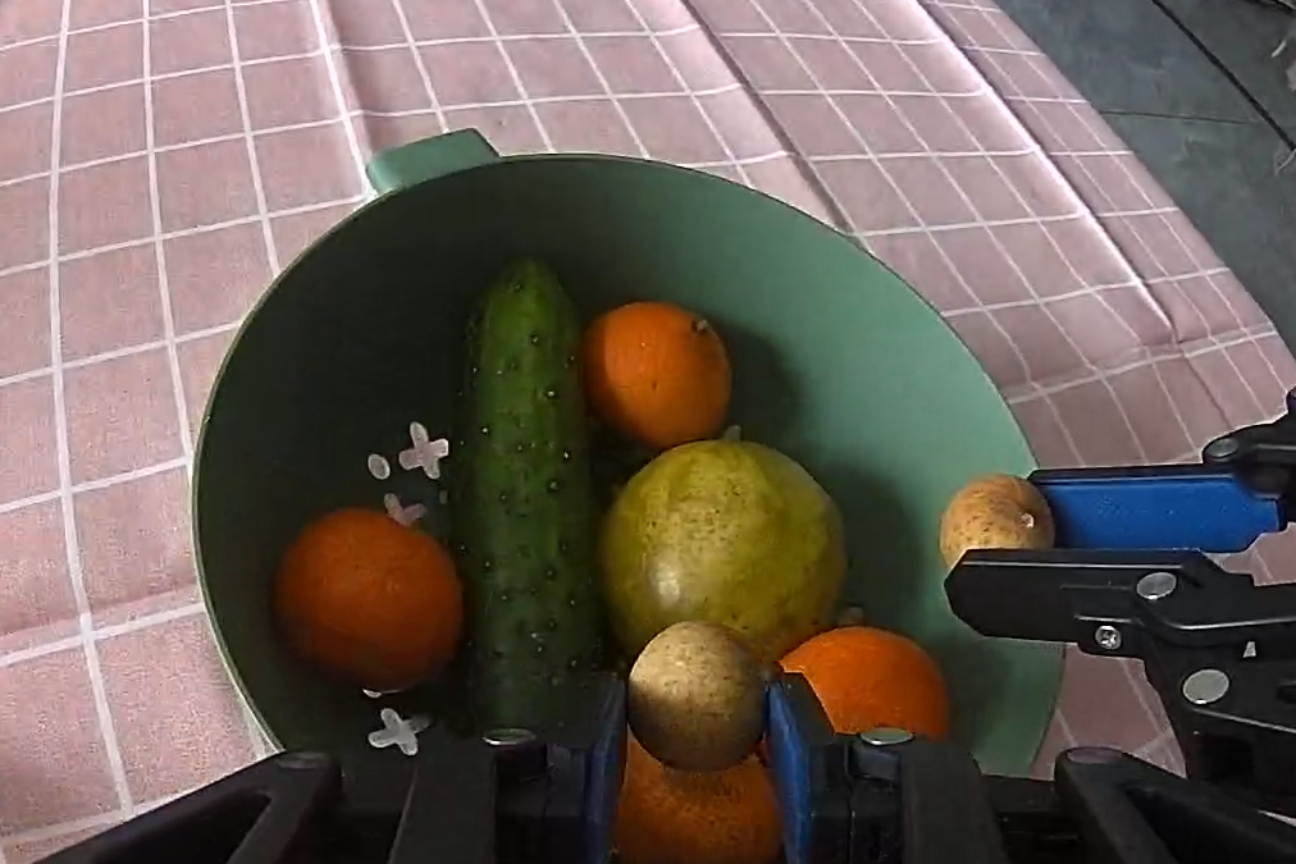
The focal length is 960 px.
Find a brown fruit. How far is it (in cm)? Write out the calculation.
Position in the image: (696, 695)
Endpoints: (666, 763), (730, 634)
Apparent size = sqrt((730 - 666)^2 + (763 - 634)^2) = 144 px
Physical size: about 2.2 cm
Depth = focal length * physical size / apparent size = 960 * 2.2 / 144 = 14.7 cm
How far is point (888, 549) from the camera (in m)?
0.27
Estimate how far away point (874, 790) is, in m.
0.10
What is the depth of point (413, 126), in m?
0.34
